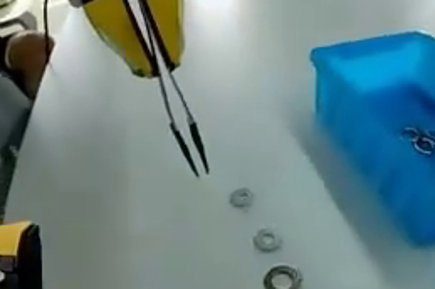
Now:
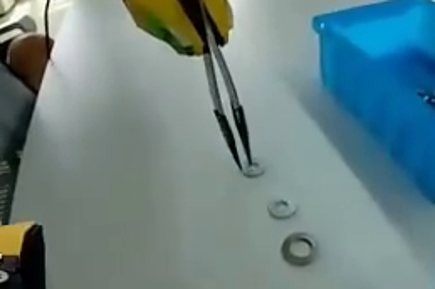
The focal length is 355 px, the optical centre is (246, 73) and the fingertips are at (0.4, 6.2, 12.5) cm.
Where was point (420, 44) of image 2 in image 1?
[416, 79]
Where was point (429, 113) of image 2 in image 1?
[418, 156]
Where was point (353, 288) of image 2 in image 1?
out of view
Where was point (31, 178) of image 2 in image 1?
[26, 182]
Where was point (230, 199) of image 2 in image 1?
[216, 226]
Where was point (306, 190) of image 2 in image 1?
[291, 224]
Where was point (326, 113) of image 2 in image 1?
[318, 147]
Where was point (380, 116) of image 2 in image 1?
[370, 154]
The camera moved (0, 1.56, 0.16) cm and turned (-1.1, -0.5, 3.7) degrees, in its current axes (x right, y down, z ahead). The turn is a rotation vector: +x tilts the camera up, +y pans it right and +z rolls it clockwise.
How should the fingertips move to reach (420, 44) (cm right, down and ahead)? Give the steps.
Match in image 1: (416, 79)
Lens distortion: too large to triangulate
Depth by eye ~ 30.3 cm
Right of the camera ~ 16.3 cm
Down from the camera ~ -2.7 cm
From the fingertips = (right, down, depth) - fingertips = (16.3, -2.7, 30.3) - (0.4, 6.2, 12.5) = (15.9, -8.9, 17.8) cm
Between the fingers? no
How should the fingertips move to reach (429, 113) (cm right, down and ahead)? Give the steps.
Match in image 1: (418, 156)
Lens distortion: too large to triangulate
Depth by eye ~ 16.1 cm
Right of the camera ~ 9.2 cm
Down from the camera ~ 2.0 cm
From the fingertips = (right, down, depth) - fingertips = (9.2, 2.0, 16.1) - (0.4, 6.2, 12.5) = (8.8, -4.2, 3.6) cm
Between the fingers? no
